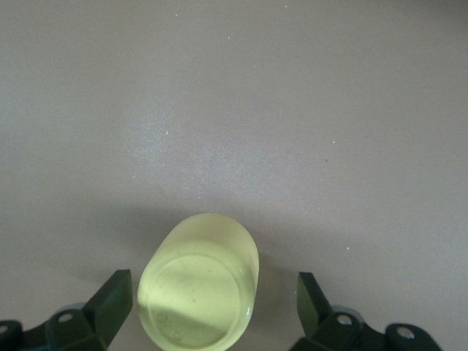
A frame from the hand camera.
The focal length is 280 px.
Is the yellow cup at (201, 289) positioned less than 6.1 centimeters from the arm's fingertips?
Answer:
yes
